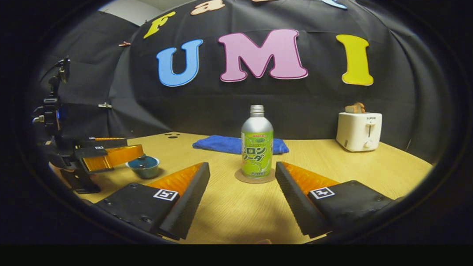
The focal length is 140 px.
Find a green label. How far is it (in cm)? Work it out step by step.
Pixel: (256, 141)
Endpoints: (241, 155), (272, 154)
Size in the image = √((272 − 241)² + (155 − 154)²) = 31 px
Real size ≈ 6.5 cm
Distance from the camera = focal length × real size ÷ size in the image = 140 × 6.5 ÷ 31 = 29.4 cm
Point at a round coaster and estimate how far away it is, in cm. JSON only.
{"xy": [252, 180], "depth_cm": 27.8}
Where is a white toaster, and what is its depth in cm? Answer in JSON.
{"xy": [358, 136], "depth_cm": 34.6}
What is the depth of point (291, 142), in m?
0.555
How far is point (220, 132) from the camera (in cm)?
68.3
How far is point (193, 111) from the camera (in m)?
0.686
